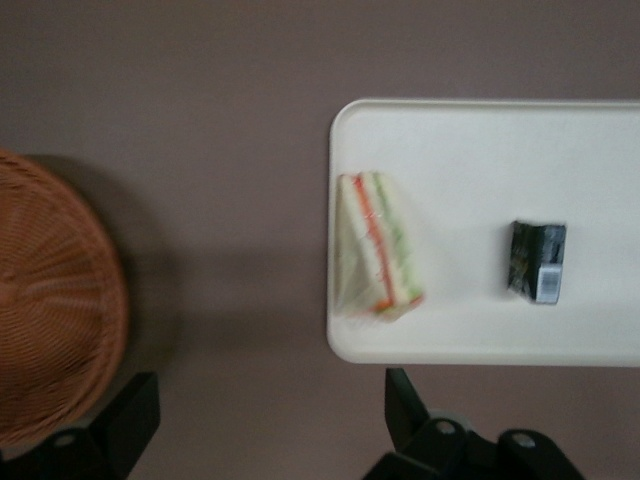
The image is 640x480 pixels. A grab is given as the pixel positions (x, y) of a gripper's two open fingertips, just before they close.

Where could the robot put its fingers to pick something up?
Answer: [[490, 278], [572, 246]]

